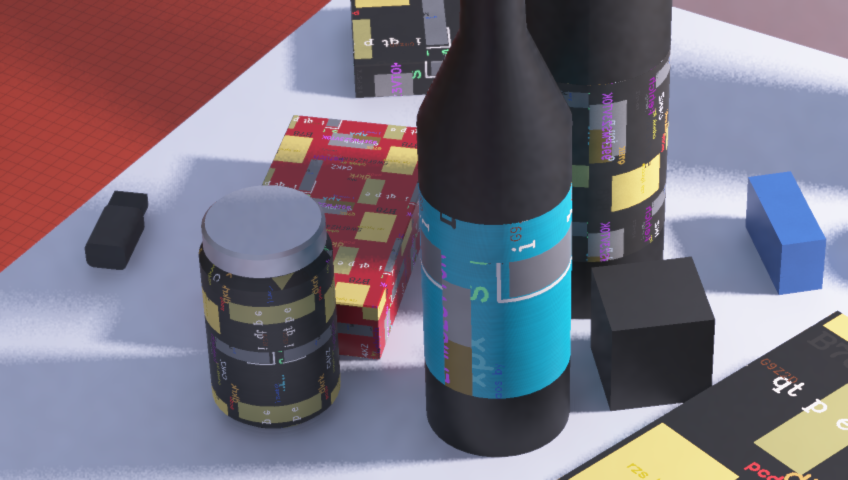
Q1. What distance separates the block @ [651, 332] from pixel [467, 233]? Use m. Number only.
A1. 0.14

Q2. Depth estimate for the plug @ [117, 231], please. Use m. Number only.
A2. 1.50

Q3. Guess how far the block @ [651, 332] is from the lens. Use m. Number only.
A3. 1.36

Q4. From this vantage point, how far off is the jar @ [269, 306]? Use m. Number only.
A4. 1.33

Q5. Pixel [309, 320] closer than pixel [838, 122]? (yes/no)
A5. Yes.

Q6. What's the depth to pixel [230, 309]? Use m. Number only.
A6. 1.33

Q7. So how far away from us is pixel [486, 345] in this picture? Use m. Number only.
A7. 1.32

